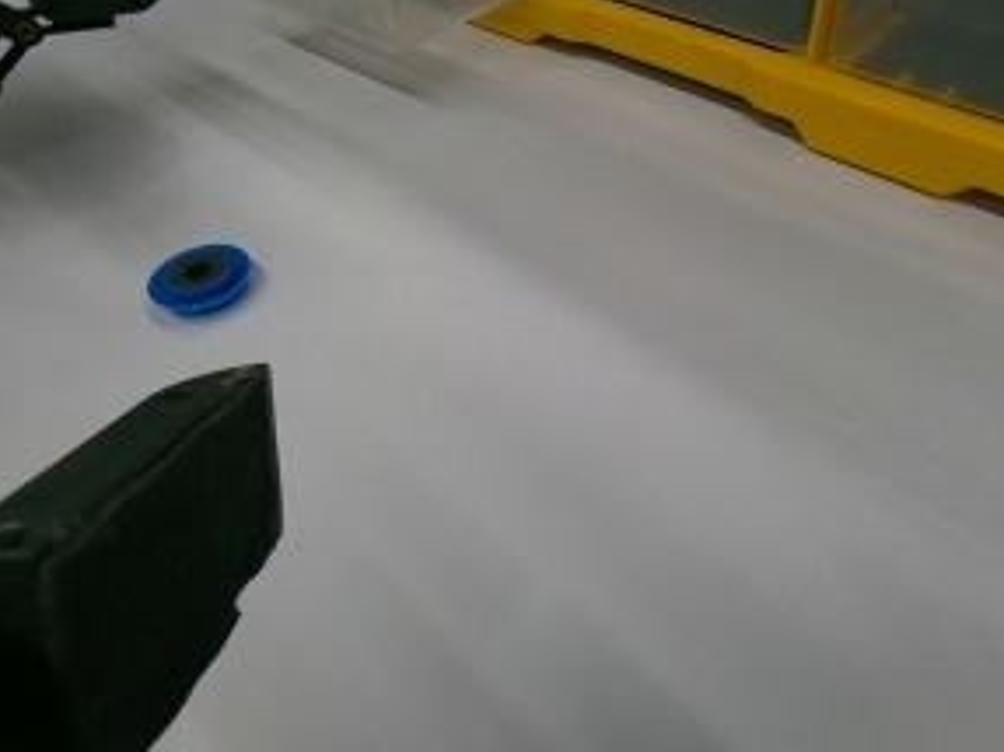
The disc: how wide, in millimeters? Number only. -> 29
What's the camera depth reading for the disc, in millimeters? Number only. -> 219
